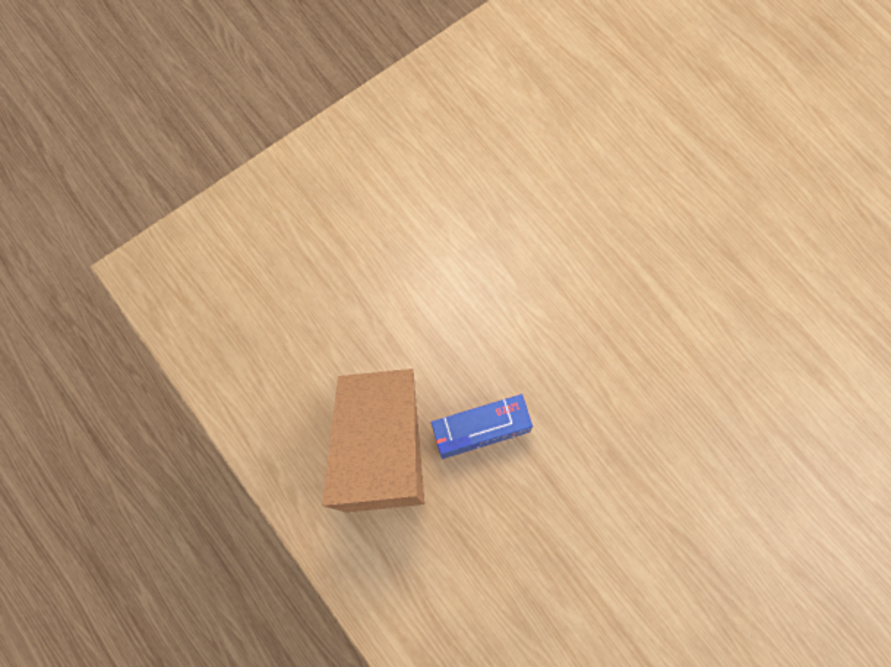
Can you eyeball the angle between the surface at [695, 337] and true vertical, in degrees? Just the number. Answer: 90
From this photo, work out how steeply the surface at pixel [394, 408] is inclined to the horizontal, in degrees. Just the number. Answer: 43
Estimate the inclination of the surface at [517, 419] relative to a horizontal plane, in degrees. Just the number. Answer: 0
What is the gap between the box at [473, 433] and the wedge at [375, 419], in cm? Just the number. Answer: 1.3
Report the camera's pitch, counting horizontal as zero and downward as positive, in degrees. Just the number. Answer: 74
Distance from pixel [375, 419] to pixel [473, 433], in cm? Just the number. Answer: 8.6
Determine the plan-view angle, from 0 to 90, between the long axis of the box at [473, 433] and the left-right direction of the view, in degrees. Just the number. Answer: 17
